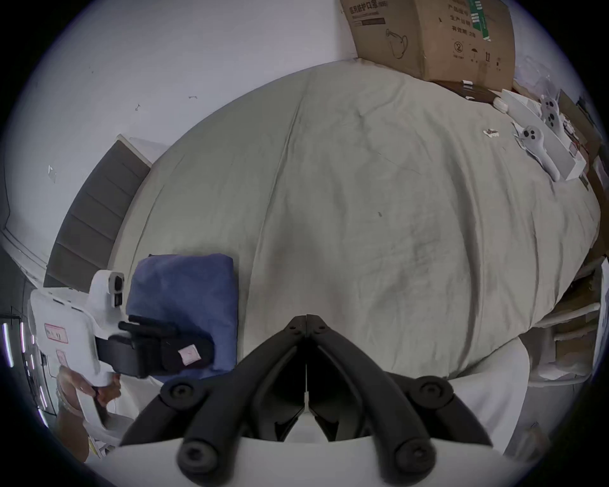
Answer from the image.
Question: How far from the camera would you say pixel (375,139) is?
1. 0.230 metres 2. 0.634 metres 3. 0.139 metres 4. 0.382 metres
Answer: 1.

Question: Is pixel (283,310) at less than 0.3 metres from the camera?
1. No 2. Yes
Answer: 2.

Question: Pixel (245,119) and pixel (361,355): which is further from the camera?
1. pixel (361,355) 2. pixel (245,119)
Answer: 2.

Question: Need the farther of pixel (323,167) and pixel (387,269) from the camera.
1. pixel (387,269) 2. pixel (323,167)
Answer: 2.

